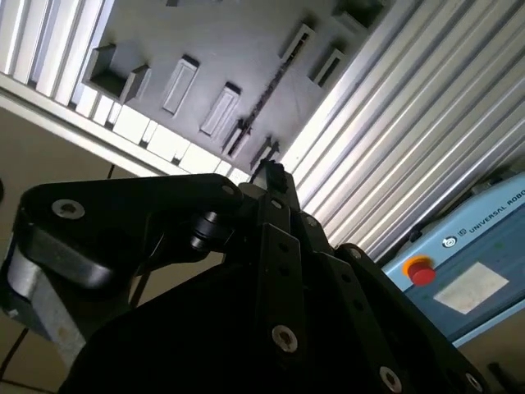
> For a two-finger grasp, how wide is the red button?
Somewhere near 2.7 centimetres.
